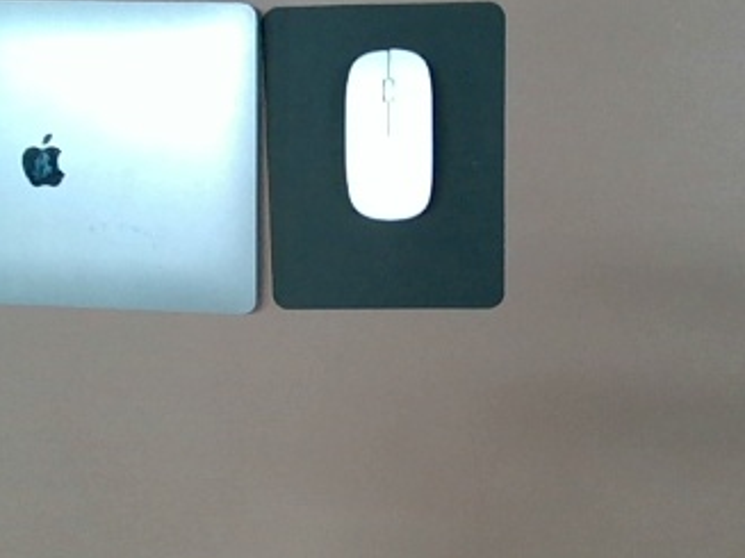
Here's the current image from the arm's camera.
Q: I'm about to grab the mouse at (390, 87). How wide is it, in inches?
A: 2.3 in
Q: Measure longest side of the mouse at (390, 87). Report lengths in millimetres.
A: 115 mm
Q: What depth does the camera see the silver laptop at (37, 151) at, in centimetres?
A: 61.5 cm
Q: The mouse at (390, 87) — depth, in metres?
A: 0.597 m
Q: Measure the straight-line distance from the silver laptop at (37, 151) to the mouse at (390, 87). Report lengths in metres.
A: 0.251 m
